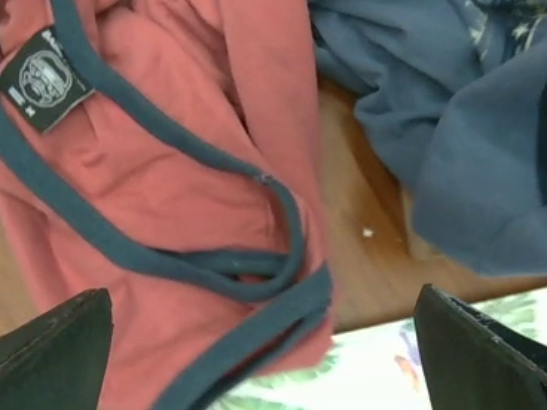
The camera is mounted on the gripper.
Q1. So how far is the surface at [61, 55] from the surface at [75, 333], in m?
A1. 0.205 meters.

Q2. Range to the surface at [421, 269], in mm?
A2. 382 millimeters.

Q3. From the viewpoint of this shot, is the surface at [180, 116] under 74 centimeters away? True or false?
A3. True.

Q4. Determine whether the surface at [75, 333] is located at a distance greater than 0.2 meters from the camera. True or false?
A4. False.

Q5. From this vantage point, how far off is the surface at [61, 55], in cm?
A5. 28.8 centimeters.

